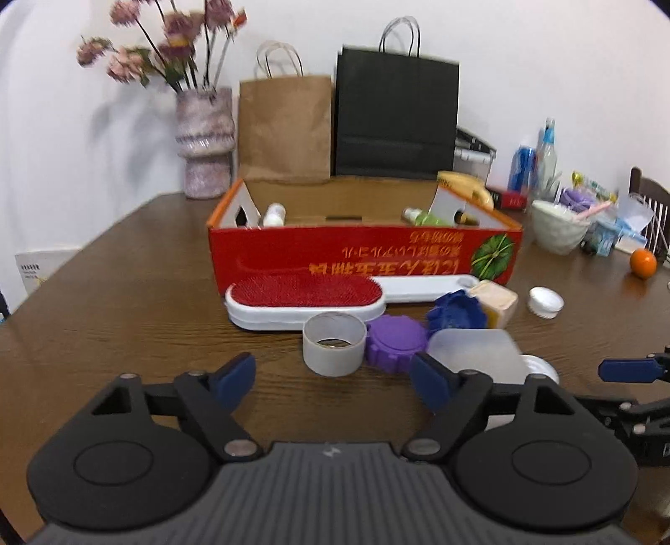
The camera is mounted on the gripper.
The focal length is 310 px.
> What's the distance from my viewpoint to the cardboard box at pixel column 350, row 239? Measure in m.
0.275
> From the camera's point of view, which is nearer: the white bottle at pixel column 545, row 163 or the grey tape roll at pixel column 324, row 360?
grey tape roll
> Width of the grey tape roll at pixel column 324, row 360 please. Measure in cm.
4.2
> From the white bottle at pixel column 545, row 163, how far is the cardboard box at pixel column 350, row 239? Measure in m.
0.751
